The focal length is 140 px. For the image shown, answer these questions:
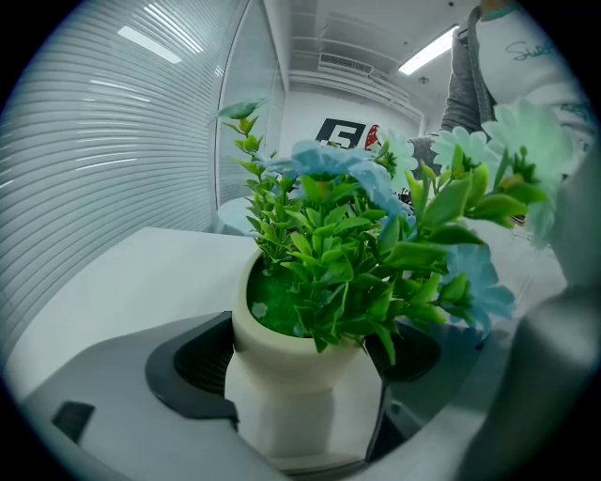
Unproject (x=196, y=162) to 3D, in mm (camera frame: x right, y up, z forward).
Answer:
(-480, 369, 519)

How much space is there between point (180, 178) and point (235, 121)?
1.926 ft

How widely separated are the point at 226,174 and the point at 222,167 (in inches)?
3.12

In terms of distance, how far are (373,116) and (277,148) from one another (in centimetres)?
215.4

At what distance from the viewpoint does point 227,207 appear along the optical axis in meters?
0.667

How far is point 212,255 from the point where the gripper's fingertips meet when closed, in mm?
207

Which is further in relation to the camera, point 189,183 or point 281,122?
point 281,122

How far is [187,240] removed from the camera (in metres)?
0.256

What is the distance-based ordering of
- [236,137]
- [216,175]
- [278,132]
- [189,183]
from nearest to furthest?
[189,183], [216,175], [236,137], [278,132]

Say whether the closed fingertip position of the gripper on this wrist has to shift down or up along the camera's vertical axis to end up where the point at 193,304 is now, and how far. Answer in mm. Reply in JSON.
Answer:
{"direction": "down", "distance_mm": 23}

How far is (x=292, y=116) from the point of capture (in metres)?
2.173

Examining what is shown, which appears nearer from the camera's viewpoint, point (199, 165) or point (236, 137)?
point (199, 165)

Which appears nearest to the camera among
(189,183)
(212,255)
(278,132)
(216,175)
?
(212,255)

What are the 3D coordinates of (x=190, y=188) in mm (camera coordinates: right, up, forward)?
(-497, 240, 522)

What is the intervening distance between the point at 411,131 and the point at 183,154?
4127 millimetres

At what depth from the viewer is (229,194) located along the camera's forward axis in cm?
90.4

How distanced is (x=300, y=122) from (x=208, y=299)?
3140mm

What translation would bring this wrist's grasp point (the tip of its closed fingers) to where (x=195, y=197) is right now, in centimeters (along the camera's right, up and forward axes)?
(-51.1, 26.4, 46.5)

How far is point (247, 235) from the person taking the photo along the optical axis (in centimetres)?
43.8

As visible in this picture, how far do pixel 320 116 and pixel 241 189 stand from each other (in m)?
2.448

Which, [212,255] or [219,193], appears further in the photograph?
[219,193]

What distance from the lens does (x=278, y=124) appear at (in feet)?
6.304

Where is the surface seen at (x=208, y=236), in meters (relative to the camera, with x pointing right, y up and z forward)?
(-0.204, 0.012, 0.280)

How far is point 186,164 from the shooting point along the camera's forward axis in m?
0.461

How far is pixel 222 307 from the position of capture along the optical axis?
146mm

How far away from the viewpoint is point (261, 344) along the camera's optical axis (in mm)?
62
